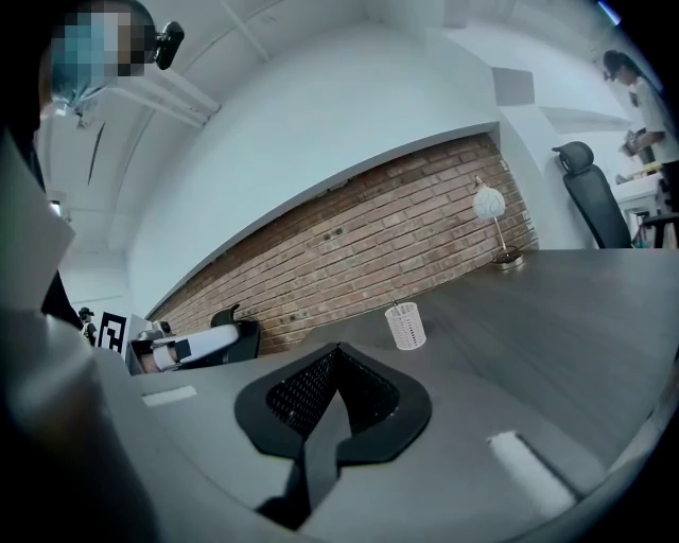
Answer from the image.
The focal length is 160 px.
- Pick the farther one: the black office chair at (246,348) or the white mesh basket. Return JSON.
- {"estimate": "black office chair"}
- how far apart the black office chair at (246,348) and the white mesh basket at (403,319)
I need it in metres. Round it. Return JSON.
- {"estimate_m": 0.85}
